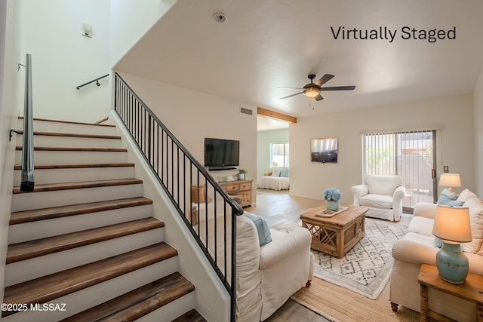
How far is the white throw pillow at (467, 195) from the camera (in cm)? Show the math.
Edges: (457, 199), (475, 194)
Physical size ≈ 23.4 cm
Size in the image = √((475 - 457)² + (199 - 194)²) = 19 px
Focal length ≈ 210 px
Depth = focal length · physical size / size in the image = 210 · 23.4 / 19 = 258.6 cm
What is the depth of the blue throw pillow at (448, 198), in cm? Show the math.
Edges: (438, 198), (464, 201)
Physical size ≈ 34.9 cm
Size in the image = √((464 - 438)² + (201 - 198)²) = 26 px
Depth = focal length · physical size / size in the image = 210 · 34.9 / 26 = 281.9 cm
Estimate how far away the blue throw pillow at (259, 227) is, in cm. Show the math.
Edges: (246, 211), (264, 245)
Physical size ≈ 34.4 cm
Size in the image = √((264 - 246)² + (245 - 211)²) = 38 px
Depth = focal length · physical size / size in the image = 210 · 34.4 / 38 = 190.1 cm
